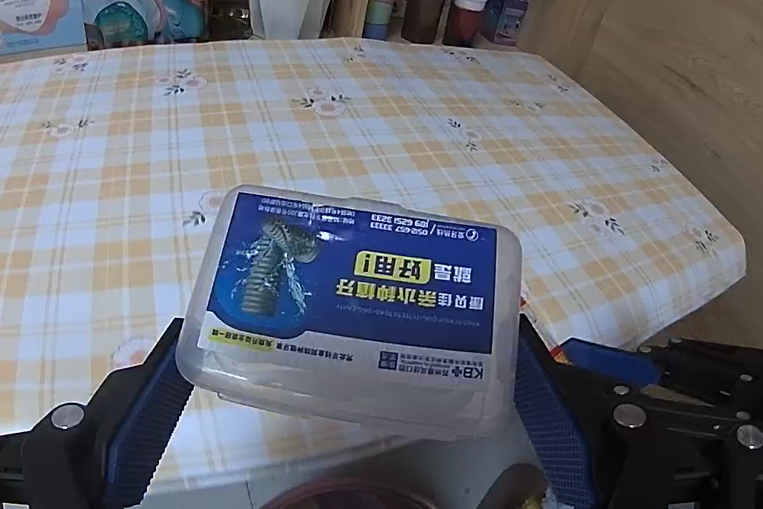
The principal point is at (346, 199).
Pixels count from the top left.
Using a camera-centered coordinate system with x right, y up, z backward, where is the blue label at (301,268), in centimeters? (-1.0, -1.7, -10.5)
